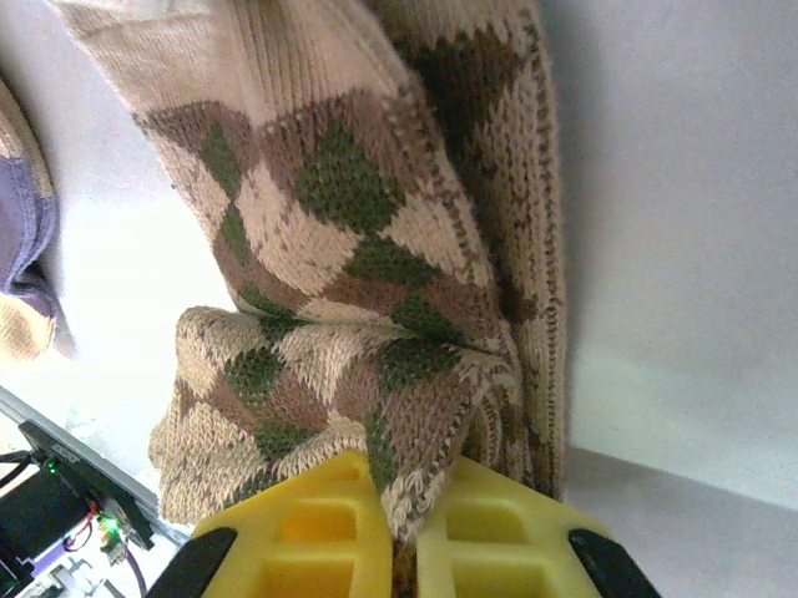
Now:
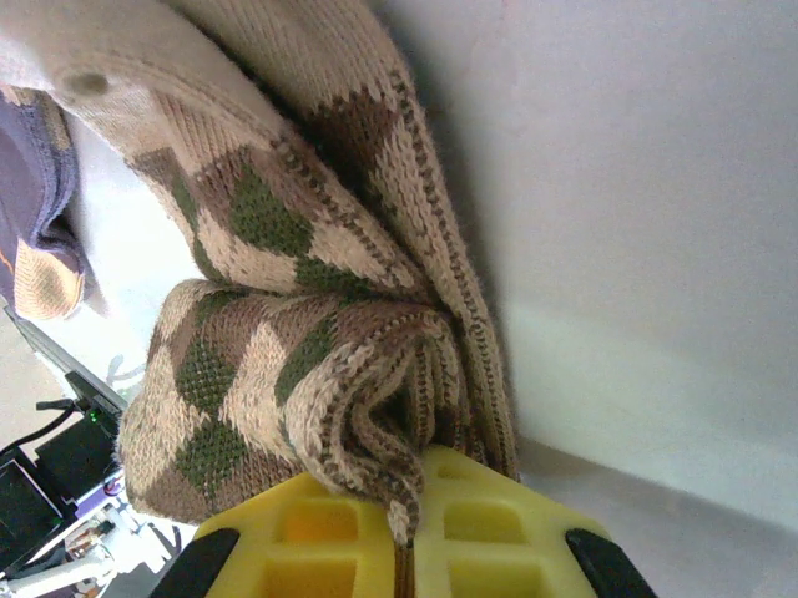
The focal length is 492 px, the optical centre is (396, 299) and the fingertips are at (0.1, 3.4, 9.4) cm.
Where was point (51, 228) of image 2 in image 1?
[25, 274]
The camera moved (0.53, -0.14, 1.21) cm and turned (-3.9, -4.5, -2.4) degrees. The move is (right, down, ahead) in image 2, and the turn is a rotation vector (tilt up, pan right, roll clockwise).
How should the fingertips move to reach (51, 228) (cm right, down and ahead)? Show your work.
Same point in image 1: (25, 274)
Lens distortion: small
Without the rotation = (25, 274) rotated by (3.9, 4.5, 2.4) degrees = (82, 228)
Disparity in x = 82 - 51 = 31 px
Pixels from centre = 82 - 396 = -314 px
Depth = (focal length * move right - pixels from centre * move ahead) / disparity = (492 * 0.53 - (-314) * 1.21) / 31 = (260.76 - (-379.94)) / 31 = 640.7 / 31 = 20.7 cm
Right of the camera ~ -14.7 cm
Down from the camera ~ -3.0 cm
From the fingertips = (right, down, depth) - fingertips = (-14.7, -3.0, 20.7) - (0.1, 3.4, 9.4) = (-14.8, -6.4, 11.3) cm
Between the fingers? no
